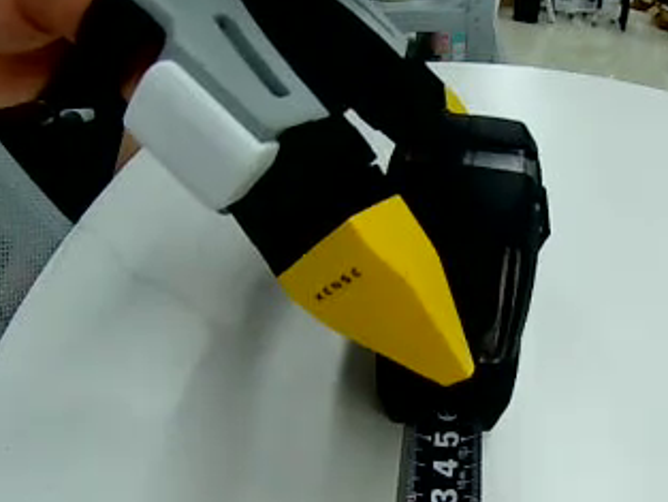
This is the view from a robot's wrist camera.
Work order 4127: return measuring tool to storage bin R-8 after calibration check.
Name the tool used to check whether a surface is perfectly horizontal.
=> A spirit level
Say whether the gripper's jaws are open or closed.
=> Open, around an object
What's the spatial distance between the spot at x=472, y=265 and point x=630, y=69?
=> About 3468 mm.
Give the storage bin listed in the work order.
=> R-8
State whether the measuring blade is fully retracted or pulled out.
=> Pulled out
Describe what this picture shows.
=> A gripper with yellow fingertips is positioned around a black tape measure on a white table with a curved edge.
